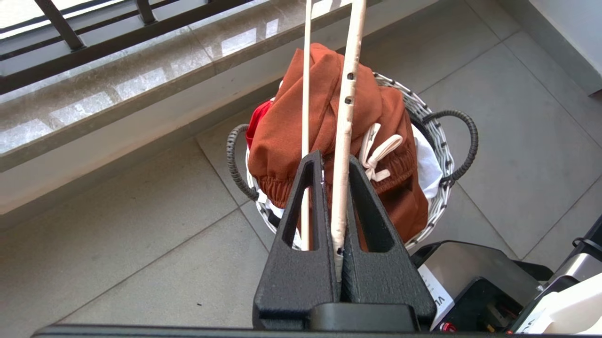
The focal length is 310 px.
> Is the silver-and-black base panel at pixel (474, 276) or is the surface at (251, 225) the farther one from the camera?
the surface at (251, 225)
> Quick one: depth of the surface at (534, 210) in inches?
40.0 in
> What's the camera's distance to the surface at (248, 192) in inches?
19.2 in
